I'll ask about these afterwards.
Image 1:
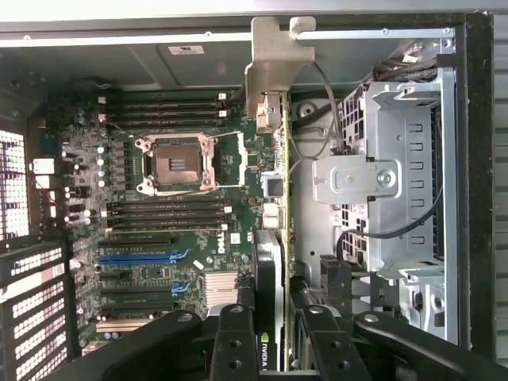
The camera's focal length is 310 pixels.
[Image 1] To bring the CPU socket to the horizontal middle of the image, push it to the right.
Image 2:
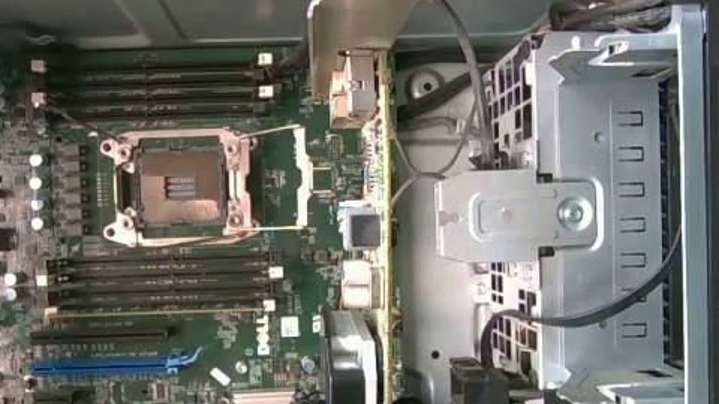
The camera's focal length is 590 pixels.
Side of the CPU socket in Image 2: left.
